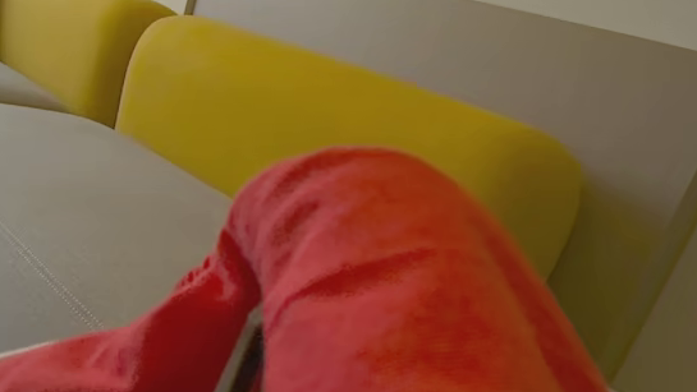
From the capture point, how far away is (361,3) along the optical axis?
1448 millimetres

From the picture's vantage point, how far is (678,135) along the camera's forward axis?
1049 millimetres

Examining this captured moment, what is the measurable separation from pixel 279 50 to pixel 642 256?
764mm

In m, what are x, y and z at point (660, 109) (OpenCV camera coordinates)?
(0.503, -0.141, 1.067)

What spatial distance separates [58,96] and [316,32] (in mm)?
726

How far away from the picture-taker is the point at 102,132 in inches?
51.68

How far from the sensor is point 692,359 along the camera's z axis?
1220 millimetres

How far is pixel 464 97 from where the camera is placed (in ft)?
4.188

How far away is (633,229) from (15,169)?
100.8 centimetres

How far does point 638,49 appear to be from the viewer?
1089 millimetres

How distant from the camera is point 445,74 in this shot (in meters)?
1.305

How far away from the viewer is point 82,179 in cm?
100.2

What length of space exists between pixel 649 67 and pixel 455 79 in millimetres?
348

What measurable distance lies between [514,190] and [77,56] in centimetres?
122.7

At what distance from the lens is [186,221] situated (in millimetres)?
961

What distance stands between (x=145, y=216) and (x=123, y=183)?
0.137m

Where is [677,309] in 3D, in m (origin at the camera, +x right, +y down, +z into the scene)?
(0.622, 0.217, 1.243)

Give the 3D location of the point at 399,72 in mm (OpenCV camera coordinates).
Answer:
(109, -265, 1372)
